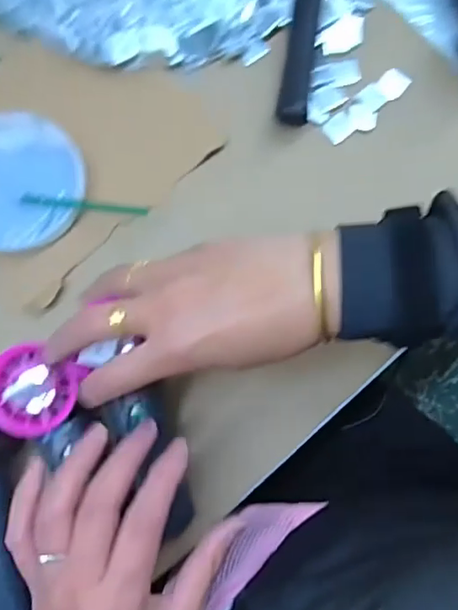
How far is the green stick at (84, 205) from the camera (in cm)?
41.0
